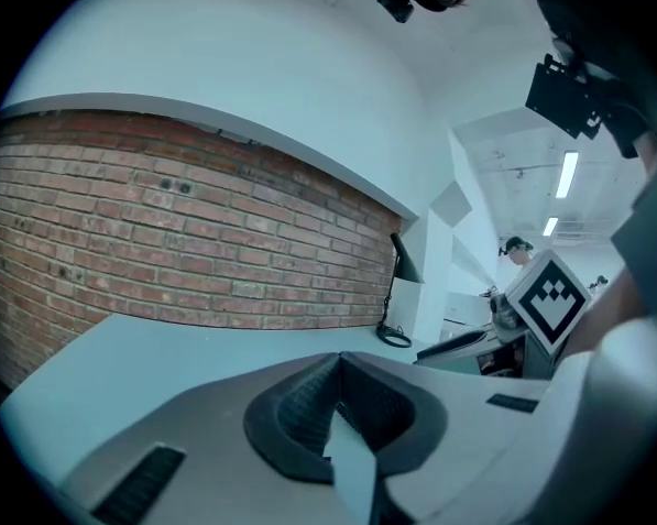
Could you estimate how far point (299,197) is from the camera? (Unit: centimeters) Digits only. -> 64.0
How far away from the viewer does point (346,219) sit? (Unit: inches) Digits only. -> 30.1
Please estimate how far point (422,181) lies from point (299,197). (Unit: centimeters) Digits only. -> 74.2
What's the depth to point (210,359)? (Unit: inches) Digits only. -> 12.7
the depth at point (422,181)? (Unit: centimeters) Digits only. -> 85.8
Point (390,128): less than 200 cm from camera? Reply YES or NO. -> YES
